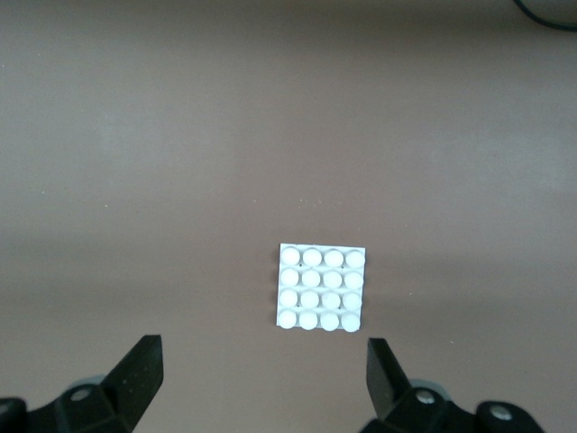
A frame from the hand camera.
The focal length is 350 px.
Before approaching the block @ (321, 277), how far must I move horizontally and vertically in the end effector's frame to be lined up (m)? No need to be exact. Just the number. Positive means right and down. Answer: (0.06, 0.07)
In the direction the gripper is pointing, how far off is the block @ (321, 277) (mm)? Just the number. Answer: 352
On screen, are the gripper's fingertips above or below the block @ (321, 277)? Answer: below
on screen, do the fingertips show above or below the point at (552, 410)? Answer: above
